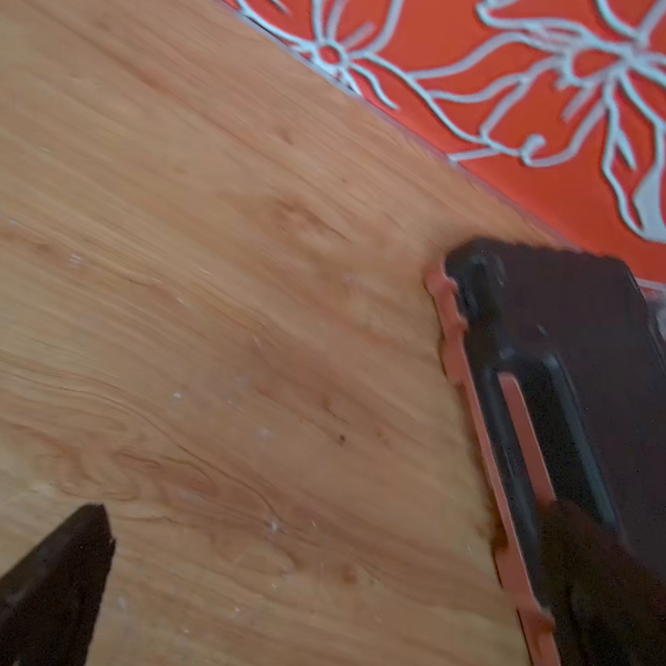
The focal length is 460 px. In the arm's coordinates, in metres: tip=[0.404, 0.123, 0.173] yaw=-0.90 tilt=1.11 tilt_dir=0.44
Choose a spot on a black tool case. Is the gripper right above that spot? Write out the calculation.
Black tool case: pixel (628, 406)
Spot straight below the gripper: (191, 569)
Offset right in the image ≈ 0.283 m
Offset up in the image ≈ 0.100 m
Image right, in the arm's axes = (cos(yaw), sin(yaw)) = (cos(-0.90), sin(-0.90)) = (0.622, -0.783)
Image up, in the arm's axes = (-sin(yaw), cos(yaw)) = (0.783, 0.622)
Move = offset right × image right + offset up × image up = 0.283 × (0.622, -0.783) + 0.100 × (0.783, 0.622) = (0.254, -0.159) m
Goal = tip + move = (0.404, 0.123) + (0.254, -0.159) = (0.658, -0.036) m
Length of the move = √(0.254² + (-0.159)²) = 0.300 m
Lined up (within 0.02 m)? 0.300 ≥ 0.02, so no
